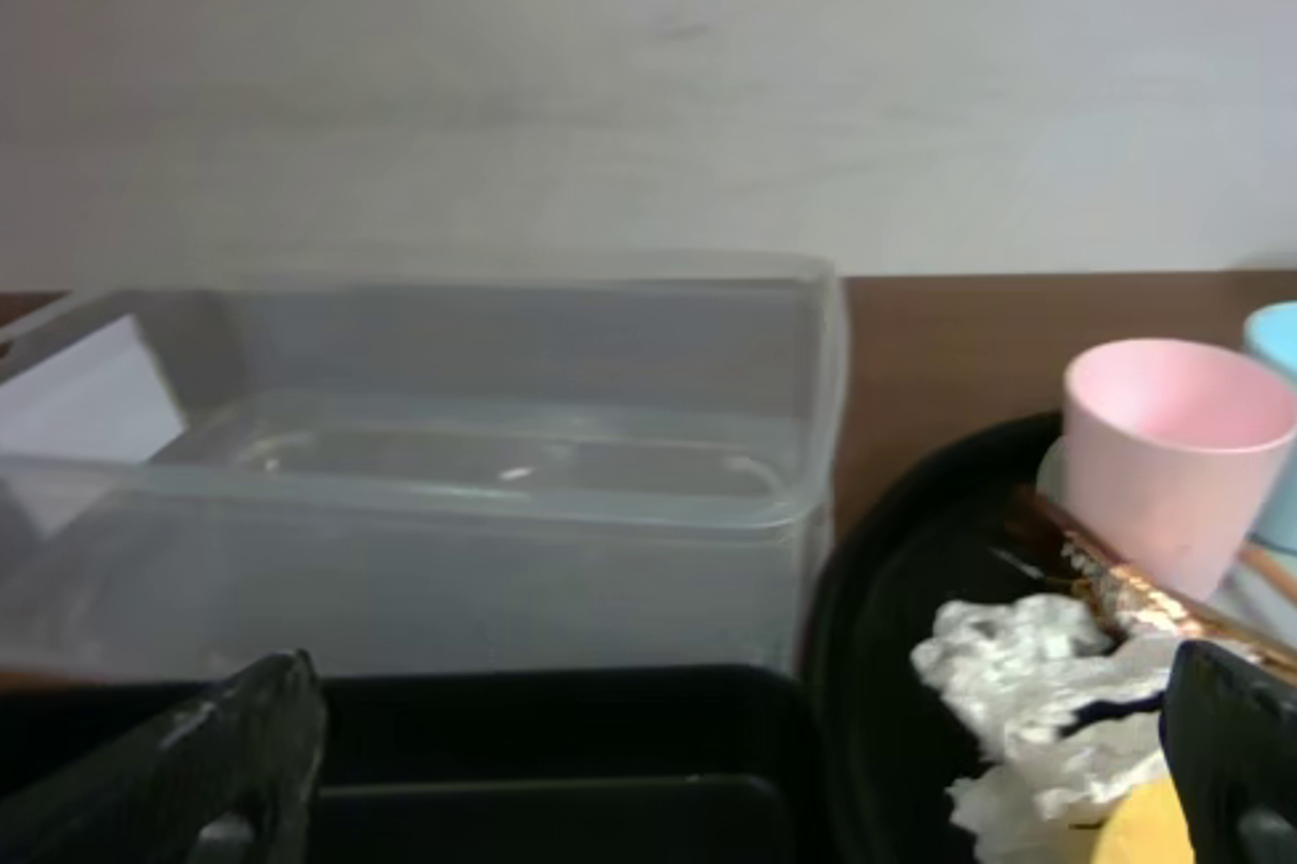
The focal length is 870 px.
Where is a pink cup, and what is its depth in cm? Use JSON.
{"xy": [1184, 416], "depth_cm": 32.9}
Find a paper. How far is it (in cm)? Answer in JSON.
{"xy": [86, 410], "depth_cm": 35.5}
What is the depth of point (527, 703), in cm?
26.4
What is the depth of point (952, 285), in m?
0.616
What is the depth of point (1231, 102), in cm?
56.9
